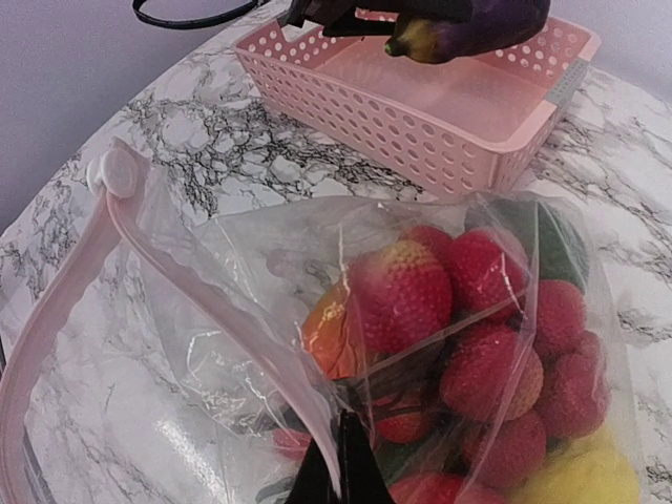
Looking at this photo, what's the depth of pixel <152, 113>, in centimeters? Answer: It's about 45.2 centimeters away.
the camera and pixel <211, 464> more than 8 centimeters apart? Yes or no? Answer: Yes
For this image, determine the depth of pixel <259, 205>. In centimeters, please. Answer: It's 30.5 centimeters away.
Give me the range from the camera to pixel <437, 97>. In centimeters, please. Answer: It's roughly 32.4 centimeters from the lens.
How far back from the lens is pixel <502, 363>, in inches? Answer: 5.8 inches or so.
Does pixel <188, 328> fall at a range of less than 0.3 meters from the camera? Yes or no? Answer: Yes
